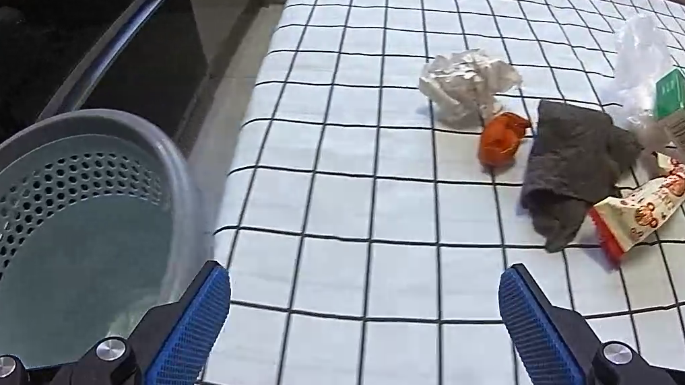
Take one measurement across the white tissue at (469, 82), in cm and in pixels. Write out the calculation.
Real size ≈ 5.7 cm
Edges: (435, 105), (503, 61)
Size in pixels = √((503 − 435)² + (105 − 61)²) = 81 px
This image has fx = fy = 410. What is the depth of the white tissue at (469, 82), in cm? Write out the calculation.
Depth = focal length × real size / size in pixels = 410 × 5.7 / 81 = 28.9 cm
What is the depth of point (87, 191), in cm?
31.6
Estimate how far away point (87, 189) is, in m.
0.316
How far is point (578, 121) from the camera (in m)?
0.250
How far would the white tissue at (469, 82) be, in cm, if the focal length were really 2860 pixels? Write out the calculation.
Depth = focal length × real size / size in pixels = 2860 × 5.7 / 81 = 201.3 cm
